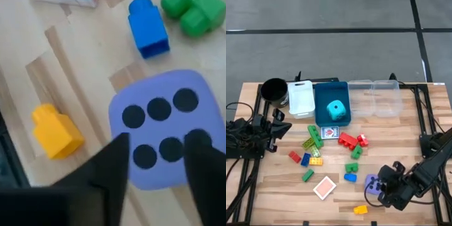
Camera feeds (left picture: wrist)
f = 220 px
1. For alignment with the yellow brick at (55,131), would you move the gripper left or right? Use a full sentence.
In this image, the yellow brick at (55,131) sits on the gripper's left.
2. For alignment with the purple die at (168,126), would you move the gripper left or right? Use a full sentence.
In this image, the purple die at (168,126) sits on the gripper's right.
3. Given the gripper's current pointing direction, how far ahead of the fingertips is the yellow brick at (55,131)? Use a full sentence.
Depth-wise, along the approach, the yellow brick at (55,131) lies in front of the fingers by 104mm.
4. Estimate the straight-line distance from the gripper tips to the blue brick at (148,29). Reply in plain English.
Straight-line range from the fingertips to the blue brick at (148,29): 143mm.
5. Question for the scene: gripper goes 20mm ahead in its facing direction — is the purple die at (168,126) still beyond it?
Yes
